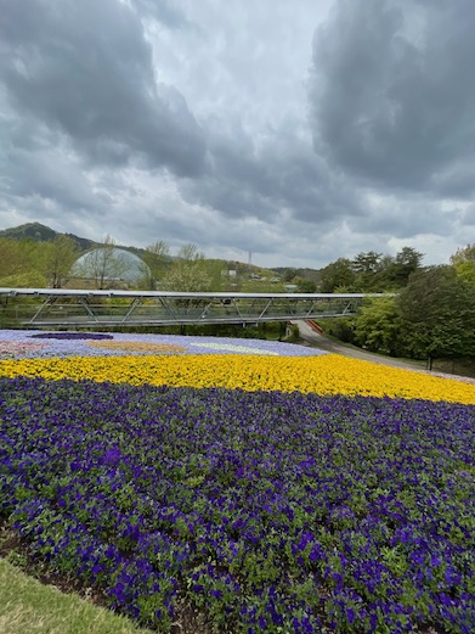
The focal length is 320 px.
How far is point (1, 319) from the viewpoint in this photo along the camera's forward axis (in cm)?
1802

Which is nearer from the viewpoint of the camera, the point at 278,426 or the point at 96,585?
the point at 96,585

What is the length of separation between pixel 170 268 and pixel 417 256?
128ft

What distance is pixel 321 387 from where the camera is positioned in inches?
297

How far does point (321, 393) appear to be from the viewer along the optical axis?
278 inches

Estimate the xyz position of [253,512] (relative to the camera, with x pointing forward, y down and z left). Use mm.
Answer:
(3032, 1741, -150)

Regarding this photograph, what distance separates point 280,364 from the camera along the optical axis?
992 cm

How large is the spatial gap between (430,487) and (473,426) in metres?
2.85

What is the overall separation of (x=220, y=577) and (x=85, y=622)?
845mm

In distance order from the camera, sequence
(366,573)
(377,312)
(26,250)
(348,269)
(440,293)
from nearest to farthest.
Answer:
1. (366,573)
2. (440,293)
3. (377,312)
4. (26,250)
5. (348,269)

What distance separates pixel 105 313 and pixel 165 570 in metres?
19.8

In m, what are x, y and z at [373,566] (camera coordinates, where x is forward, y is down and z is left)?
(2.50, 1.84, -1.02)

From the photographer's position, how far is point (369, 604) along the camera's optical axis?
7.55ft

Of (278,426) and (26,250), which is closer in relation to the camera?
(278,426)

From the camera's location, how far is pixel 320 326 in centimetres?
4456

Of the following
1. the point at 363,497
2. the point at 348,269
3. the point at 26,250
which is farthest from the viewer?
the point at 348,269

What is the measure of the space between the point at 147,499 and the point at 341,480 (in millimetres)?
2018

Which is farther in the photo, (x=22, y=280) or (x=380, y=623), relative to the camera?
(x=22, y=280)

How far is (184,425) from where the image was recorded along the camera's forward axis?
478 centimetres

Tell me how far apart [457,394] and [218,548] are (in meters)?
8.05

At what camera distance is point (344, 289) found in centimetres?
4973

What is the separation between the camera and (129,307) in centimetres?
2086

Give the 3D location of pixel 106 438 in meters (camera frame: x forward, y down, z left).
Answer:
(4.20, 1.49, 1.61)
